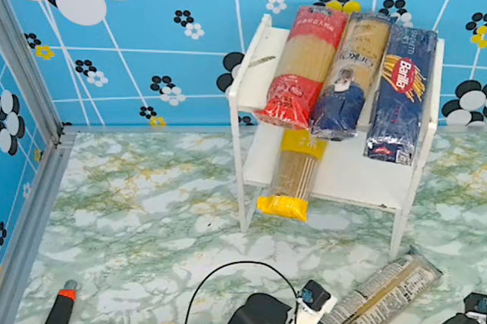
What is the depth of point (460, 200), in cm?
110.3
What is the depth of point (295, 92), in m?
0.748
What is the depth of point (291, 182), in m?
0.878
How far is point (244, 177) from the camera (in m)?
0.929
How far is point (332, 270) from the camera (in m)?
1.003
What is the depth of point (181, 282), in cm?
99.0
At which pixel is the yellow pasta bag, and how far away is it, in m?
(303, 154), 0.925 m
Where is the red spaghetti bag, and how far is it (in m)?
(291, 99), 0.741 m
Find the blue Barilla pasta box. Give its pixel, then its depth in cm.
(406, 66), 78.9 cm
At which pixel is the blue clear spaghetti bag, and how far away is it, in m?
(355, 64), 0.808 m
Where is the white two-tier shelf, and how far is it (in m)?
(339, 177), 0.924 m
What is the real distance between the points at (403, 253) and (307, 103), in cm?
39.5
